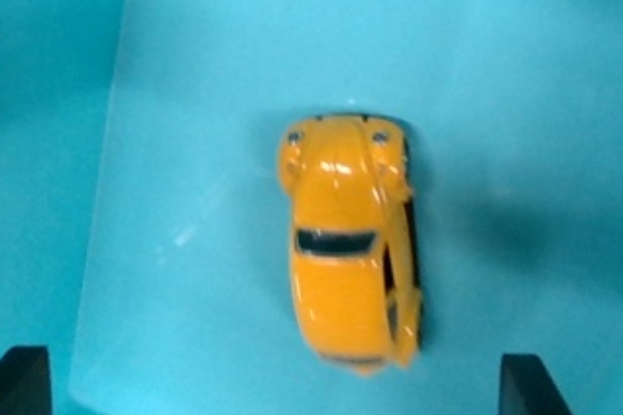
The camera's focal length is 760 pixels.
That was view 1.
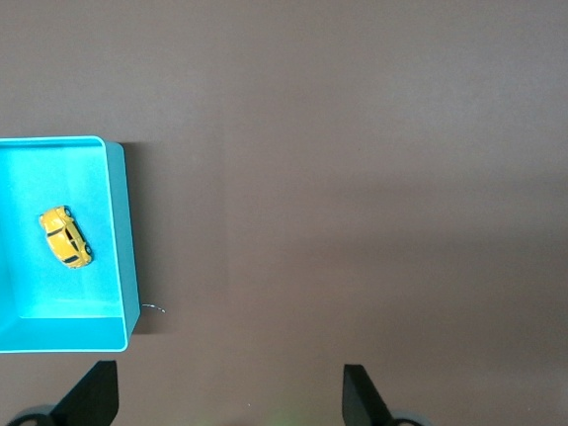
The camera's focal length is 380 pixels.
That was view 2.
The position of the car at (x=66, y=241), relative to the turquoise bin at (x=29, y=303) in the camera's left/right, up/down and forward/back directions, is 0.101 m to the right, 0.111 m up and 0.067 m back.
